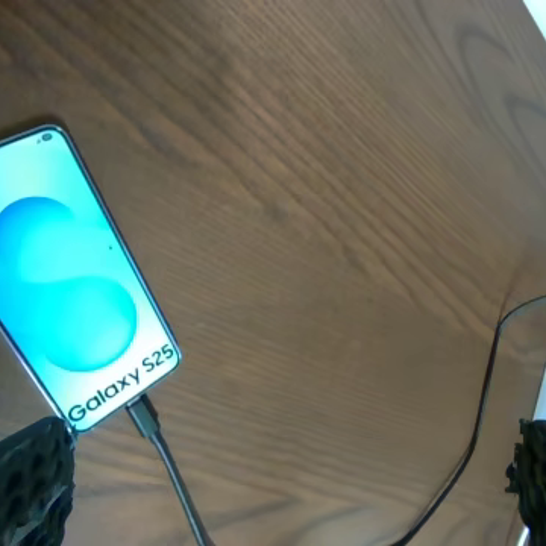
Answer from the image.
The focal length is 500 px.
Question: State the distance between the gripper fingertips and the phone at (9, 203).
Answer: 19.4 centimetres

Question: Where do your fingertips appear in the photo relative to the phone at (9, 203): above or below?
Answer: below

